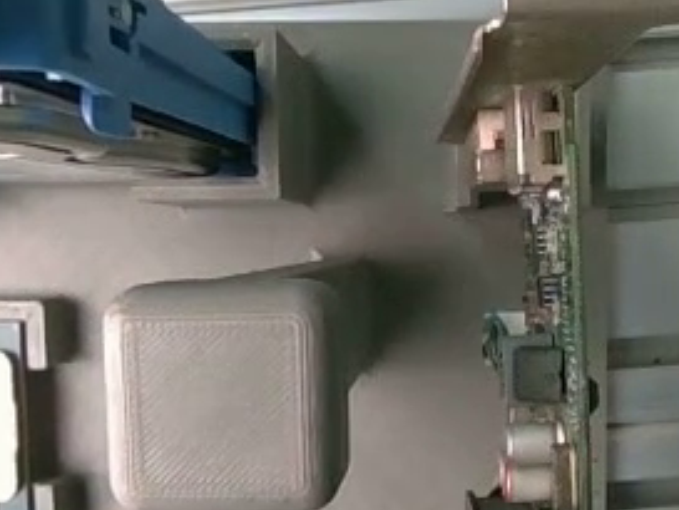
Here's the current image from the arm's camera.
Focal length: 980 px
Question: How long would a straight line from point x=33, y=145 to the tray at pixel x=411, y=205 be in m?
Answer: Somewhere around 0.126 m.

Question: For this image, determine the depth of the tray at pixel x=411, y=205. I need it in m.
Answer: 0.260 m from the camera.

Question: Camera distance of point x=322, y=259 in m?
Answer: Roughly 0.257 m.

